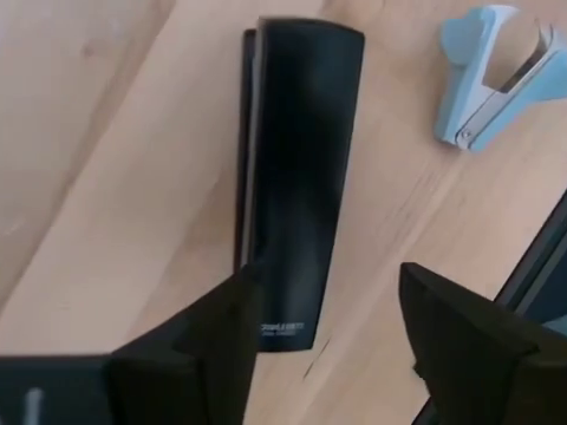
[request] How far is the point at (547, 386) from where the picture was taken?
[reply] 5.1 cm
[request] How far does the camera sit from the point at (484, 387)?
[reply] 6.5 cm
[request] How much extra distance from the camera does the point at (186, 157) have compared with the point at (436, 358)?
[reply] 7.7 cm
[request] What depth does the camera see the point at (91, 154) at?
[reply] 15.3 cm
